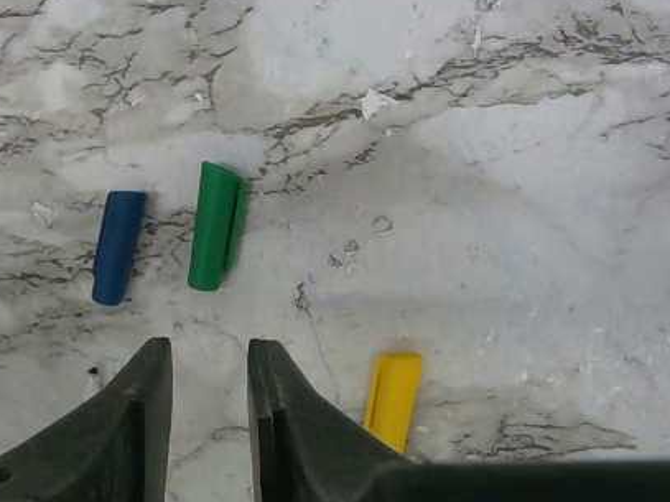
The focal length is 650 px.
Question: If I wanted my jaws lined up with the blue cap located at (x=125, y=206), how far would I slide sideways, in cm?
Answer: 3.0 centimetres left

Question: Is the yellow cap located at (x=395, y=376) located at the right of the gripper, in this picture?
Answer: yes

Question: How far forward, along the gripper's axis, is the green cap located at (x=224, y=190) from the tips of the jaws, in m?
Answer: 0.070 metres

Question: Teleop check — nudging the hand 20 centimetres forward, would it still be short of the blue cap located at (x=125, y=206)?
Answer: no

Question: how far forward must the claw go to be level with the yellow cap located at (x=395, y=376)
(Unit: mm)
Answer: 22 millimetres

